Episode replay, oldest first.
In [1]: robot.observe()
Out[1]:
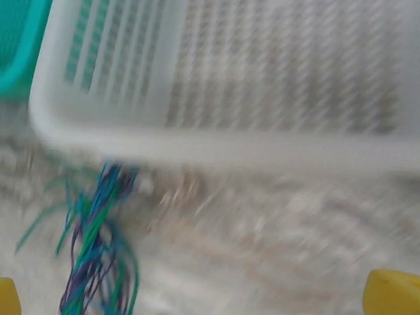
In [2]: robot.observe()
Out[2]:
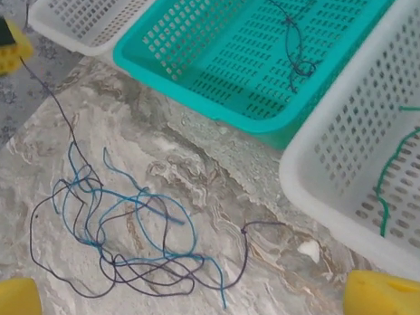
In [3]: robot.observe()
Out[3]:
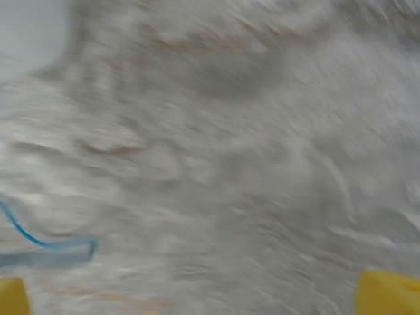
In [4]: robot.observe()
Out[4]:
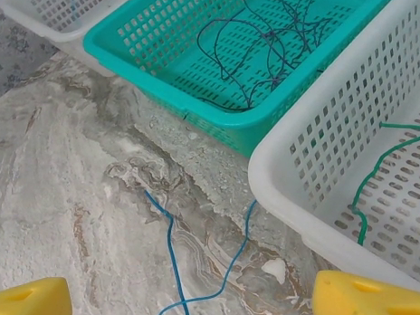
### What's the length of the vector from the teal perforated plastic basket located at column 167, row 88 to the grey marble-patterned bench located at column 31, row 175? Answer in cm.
Around 24.5 cm.

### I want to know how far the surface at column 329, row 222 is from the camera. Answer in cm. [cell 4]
Around 30.6 cm.

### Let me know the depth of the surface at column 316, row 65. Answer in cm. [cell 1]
Around 26.7 cm.

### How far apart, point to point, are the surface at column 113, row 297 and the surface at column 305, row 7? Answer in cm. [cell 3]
Around 17.2 cm.

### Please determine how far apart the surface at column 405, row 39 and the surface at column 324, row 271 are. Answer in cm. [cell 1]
Around 16.8 cm.

